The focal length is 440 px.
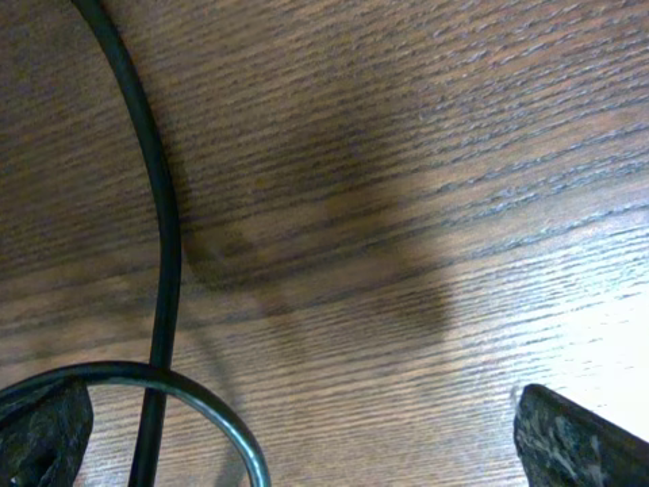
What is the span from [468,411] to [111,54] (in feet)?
0.45

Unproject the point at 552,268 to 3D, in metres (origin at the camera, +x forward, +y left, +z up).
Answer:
(0.113, -0.058, -0.006)

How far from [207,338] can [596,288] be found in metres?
0.11

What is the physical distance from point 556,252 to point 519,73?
1.76 inches

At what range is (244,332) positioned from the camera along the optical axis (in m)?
0.13

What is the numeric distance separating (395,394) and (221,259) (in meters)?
0.06

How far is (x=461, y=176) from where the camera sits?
111mm

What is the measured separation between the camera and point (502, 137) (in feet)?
0.35

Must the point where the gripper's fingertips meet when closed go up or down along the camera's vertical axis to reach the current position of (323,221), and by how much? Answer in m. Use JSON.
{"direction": "up", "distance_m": 0.041}

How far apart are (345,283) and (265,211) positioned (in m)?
0.03

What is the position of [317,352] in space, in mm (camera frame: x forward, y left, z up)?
(126, 2, -31)

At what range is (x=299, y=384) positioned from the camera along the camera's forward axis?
0.13 meters

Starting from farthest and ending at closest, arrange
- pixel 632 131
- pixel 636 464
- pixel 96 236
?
1. pixel 96 236
2. pixel 632 131
3. pixel 636 464

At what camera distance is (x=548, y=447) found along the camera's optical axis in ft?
0.28

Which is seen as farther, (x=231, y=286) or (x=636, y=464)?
(x=231, y=286)

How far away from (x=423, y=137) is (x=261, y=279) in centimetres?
5.7

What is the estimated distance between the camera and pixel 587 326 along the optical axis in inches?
4.56

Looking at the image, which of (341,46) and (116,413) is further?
(116,413)

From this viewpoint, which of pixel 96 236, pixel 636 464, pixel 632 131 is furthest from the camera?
pixel 96 236

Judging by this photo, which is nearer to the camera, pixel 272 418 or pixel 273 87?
pixel 273 87

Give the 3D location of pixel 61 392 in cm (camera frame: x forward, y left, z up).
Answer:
(8.1, 5.0, -2.9)

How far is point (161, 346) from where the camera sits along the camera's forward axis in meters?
0.12

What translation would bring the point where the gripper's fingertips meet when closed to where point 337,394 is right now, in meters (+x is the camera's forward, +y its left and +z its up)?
(0.034, -0.008, -0.009)

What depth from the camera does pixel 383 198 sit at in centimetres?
11.4

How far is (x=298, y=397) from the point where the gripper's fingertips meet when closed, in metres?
0.04

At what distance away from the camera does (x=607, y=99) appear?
0.10 m

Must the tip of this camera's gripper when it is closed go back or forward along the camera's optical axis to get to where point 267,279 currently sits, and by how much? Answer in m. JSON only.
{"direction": "forward", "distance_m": 0.028}
